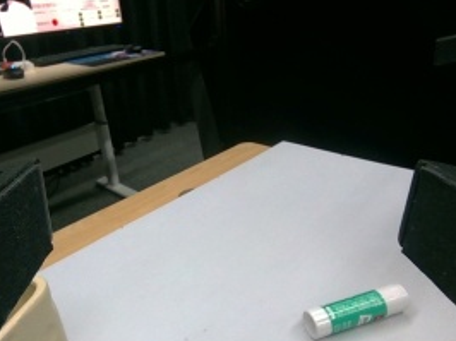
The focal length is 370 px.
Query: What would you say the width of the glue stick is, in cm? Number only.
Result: 2.6
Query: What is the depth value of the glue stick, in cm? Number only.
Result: 32.7
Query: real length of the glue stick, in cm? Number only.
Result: 9.9
